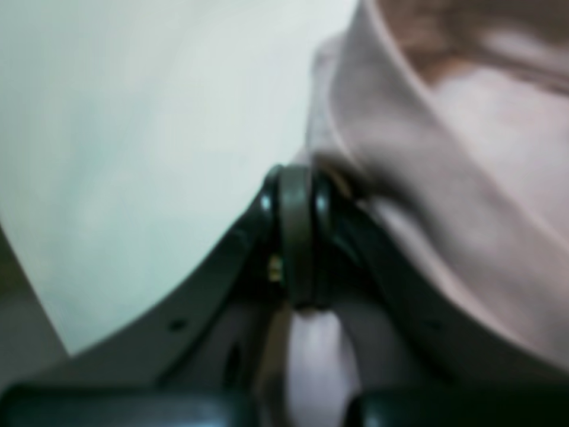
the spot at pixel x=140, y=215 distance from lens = 17.9 cm
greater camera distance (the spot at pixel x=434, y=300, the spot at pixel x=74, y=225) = The spot at pixel x=74, y=225
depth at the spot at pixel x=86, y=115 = 20.0 cm
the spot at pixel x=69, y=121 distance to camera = 20.4 cm
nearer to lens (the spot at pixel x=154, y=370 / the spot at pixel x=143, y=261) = The spot at pixel x=154, y=370
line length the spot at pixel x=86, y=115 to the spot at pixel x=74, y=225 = 6.5 cm
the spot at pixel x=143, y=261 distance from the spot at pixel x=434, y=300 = 15.3 cm
